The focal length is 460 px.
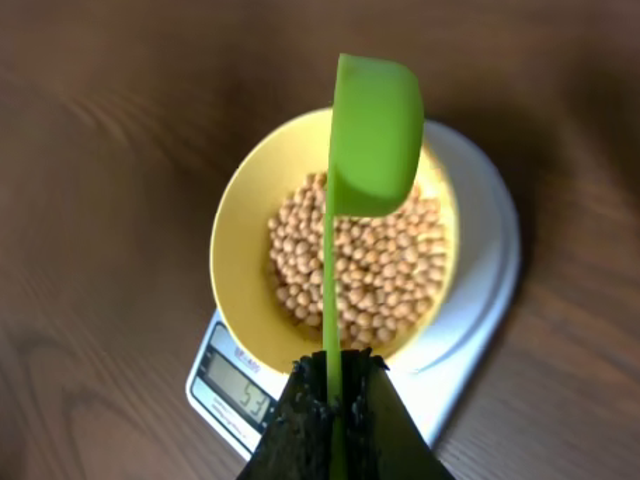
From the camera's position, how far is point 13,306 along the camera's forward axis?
45.6 cm

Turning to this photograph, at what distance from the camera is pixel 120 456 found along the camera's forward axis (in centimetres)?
34.2

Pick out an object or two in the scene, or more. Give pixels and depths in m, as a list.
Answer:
- beans (364, 263): 0.223 m
- green scoop (374, 129): 0.122 m

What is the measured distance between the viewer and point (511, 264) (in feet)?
0.699

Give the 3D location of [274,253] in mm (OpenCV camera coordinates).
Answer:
(-24, 7, 240)

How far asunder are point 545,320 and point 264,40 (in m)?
0.285

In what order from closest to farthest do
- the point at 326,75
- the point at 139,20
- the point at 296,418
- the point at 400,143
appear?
the point at 296,418
the point at 400,143
the point at 326,75
the point at 139,20

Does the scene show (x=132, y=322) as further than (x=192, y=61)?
No

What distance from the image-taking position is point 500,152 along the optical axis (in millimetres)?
248

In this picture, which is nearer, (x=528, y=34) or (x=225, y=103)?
(x=528, y=34)

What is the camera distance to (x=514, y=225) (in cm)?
21.8

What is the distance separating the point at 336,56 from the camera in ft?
1.044

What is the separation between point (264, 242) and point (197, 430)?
15.7cm

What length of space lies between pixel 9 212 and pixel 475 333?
0.509 m

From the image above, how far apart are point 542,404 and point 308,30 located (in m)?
0.288

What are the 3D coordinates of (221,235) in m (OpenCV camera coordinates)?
(-0.049, -0.002, 0.226)

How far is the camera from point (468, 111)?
0.262 metres

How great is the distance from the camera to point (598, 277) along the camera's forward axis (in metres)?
0.214
